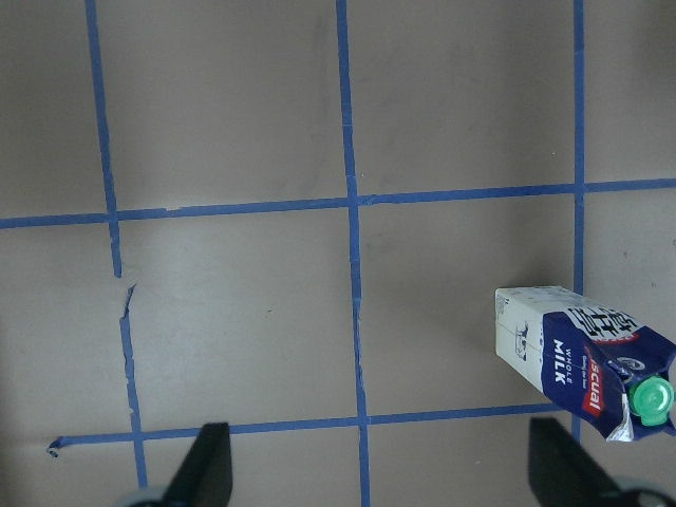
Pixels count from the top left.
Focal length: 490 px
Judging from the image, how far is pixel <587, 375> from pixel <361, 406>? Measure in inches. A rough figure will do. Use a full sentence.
Measured point to point, pixel <587, 375> and pixel <361, 406> are 10in apart.

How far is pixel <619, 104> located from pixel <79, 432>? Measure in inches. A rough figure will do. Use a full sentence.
The 3D distance between pixel <619, 104> and pixel <79, 432> comes to 26in.

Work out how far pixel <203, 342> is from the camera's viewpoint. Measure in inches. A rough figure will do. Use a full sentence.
The picture puts pixel <203, 342> at a depth of 20in.

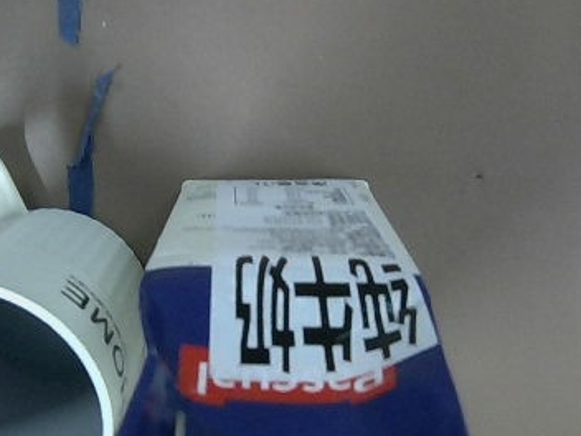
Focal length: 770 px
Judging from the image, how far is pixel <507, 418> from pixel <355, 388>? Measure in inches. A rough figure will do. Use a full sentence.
Measured point to point, pixel <507, 418> and pixel <355, 388> are 8in apart.

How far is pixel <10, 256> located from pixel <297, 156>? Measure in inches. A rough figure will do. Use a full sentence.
The 3D distance between pixel <10, 256> and pixel <297, 156> comes to 4in.

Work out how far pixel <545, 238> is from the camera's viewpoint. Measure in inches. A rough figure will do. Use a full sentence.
The picture puts pixel <545, 238> at a depth of 12in.

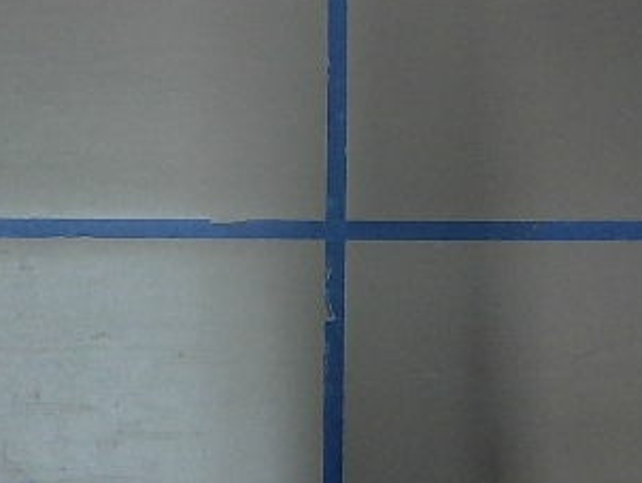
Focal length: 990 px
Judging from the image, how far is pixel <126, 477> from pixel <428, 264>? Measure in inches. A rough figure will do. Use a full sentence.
Measured point to point, pixel <126, 477> and pixel <428, 264> are 7in apart.

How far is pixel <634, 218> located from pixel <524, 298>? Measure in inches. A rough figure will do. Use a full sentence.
The 3D distance between pixel <634, 218> and pixel <524, 298> comes to 3in.

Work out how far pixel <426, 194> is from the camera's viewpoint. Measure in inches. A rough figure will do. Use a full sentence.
The picture puts pixel <426, 194> at a depth of 20in.

